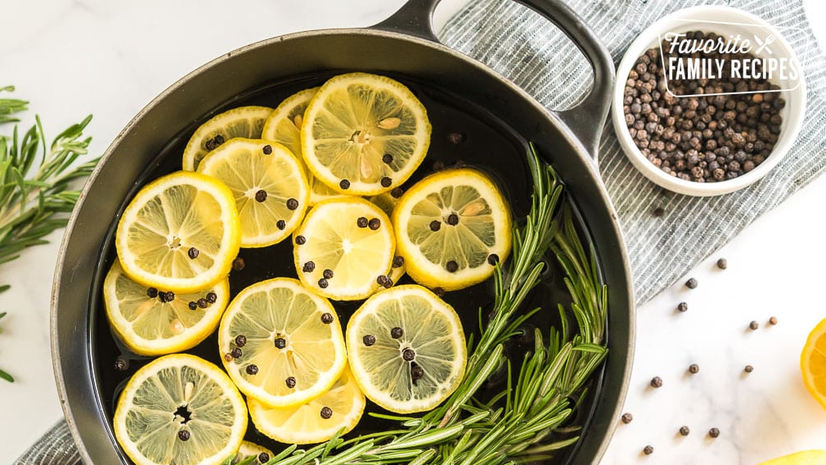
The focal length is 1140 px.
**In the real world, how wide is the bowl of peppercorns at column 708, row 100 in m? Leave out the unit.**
0.089

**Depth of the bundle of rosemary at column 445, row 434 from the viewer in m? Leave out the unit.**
0.499

